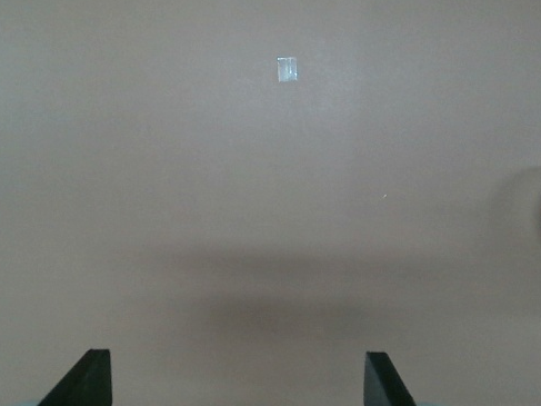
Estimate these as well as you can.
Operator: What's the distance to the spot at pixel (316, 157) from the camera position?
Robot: 0.562m from the camera.
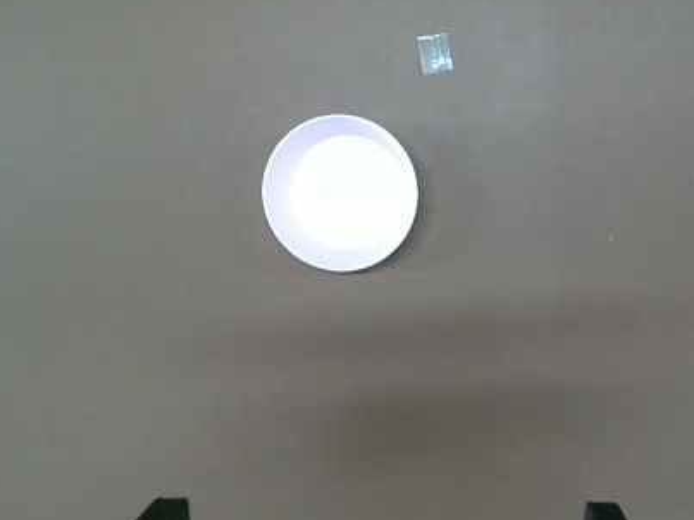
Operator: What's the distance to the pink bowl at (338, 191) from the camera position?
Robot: 0.553m from the camera.
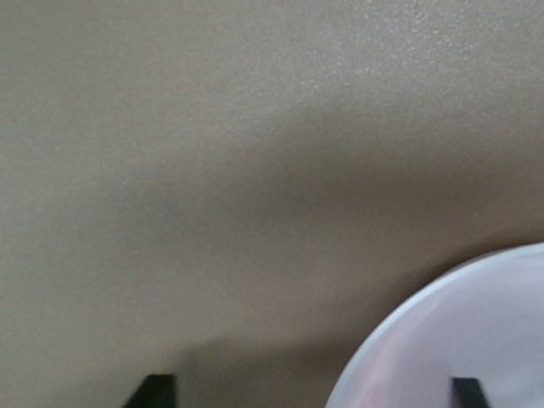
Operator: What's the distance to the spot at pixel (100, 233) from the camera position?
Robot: 0.184m from the camera.
